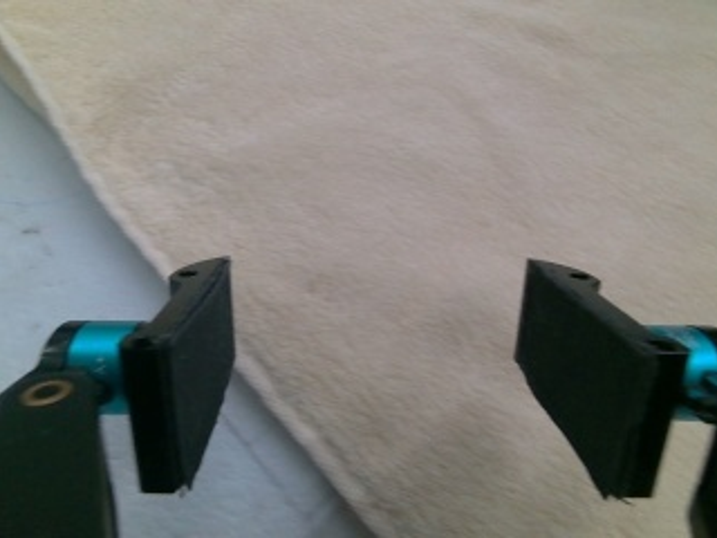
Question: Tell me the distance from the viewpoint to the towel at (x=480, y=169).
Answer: The camera is 18.6 cm from the towel at (x=480, y=169).

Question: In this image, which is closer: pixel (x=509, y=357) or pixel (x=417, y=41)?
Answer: Pixel (x=509, y=357), it seems.

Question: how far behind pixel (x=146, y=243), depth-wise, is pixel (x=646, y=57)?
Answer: That's about 9.4 cm.

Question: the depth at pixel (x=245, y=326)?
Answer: The camera is 14.1 cm from pixel (x=245, y=326).

